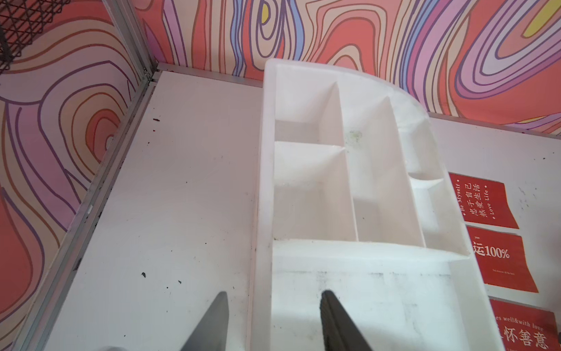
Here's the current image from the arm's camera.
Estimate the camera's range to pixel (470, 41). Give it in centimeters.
Approximately 44.7 centimeters.
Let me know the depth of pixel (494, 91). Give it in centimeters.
It's 53.0 centimeters away.
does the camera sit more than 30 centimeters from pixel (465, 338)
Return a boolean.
False
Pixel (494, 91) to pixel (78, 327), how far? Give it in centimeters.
Somewhere around 87.3 centimeters.
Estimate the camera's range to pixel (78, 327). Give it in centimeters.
About 30.4 centimeters from the camera.
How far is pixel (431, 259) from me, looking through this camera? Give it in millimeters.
It's 185 millimeters away.
